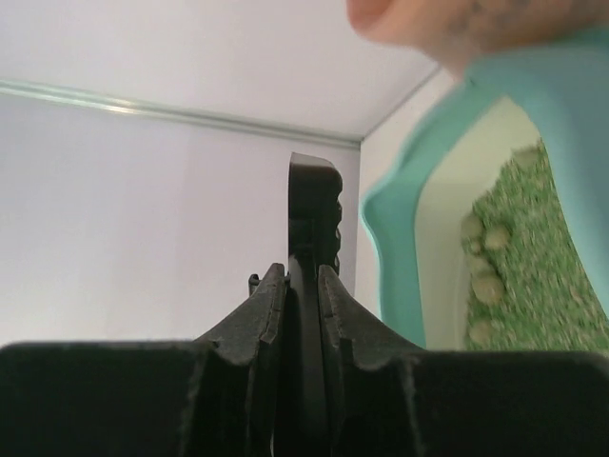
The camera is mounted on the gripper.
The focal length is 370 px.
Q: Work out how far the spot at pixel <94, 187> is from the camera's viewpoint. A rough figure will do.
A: 86 cm
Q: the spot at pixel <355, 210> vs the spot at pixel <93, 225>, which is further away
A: the spot at pixel <355, 210>
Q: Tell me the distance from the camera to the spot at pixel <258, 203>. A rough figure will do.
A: 96 cm
